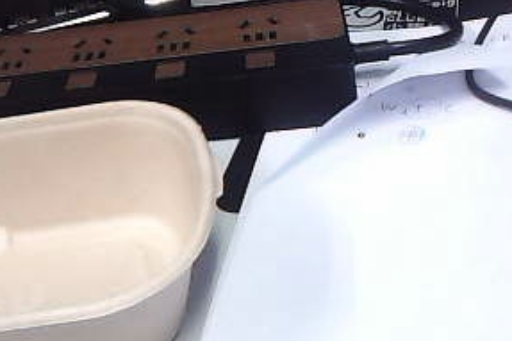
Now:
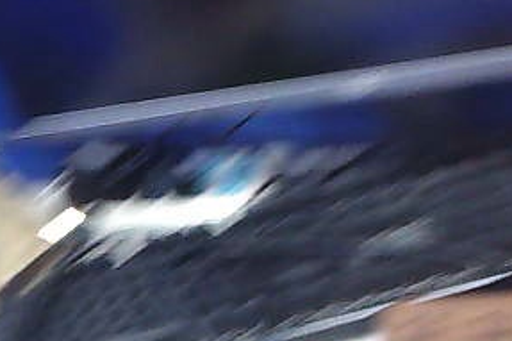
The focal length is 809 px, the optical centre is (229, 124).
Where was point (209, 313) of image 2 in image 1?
out of view
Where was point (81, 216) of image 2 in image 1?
out of view
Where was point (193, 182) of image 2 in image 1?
out of view
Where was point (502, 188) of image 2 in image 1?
out of view
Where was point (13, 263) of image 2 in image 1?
out of view
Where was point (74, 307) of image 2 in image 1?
out of view
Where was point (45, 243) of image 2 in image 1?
out of view
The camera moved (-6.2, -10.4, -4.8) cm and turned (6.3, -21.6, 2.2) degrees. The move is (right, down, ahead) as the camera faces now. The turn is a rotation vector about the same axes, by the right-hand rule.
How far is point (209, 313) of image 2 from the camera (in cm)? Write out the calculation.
Same point in image 1: out of view, so can't triangulate
Depth ≈ 53.7 cm
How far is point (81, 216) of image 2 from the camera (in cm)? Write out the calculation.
Same point in image 1: out of view, so can't triangulate
Depth ≈ 74.5 cm
